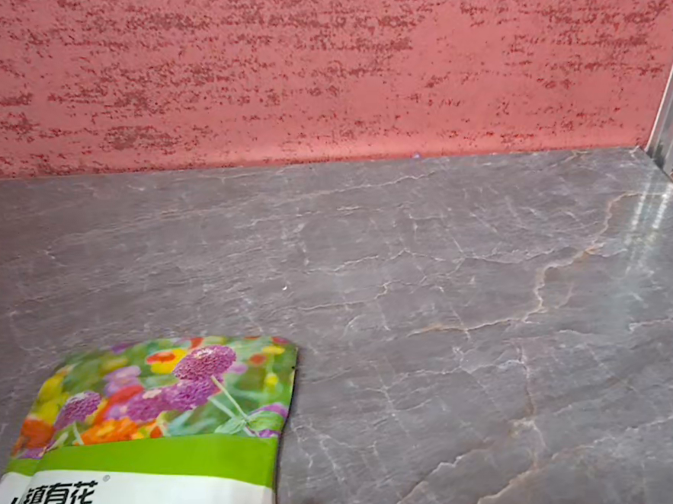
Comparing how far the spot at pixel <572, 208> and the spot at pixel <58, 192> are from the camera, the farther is the spot at pixel <58, 192>.
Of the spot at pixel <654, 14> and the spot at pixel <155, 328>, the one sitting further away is the spot at pixel <654, 14>.
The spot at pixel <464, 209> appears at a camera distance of 36.4 cm.
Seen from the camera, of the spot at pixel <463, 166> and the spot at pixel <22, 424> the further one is the spot at pixel <463, 166>.
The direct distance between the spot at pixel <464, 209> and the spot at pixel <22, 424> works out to 27.8 cm.
